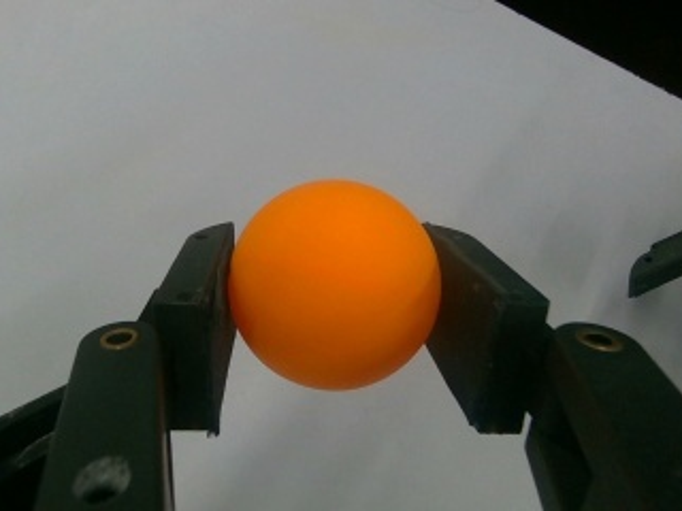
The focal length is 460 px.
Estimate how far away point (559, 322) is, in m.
0.226
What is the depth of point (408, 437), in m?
0.186
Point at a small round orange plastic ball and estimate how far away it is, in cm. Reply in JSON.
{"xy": [333, 271], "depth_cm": 8.2}
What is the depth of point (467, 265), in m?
0.084
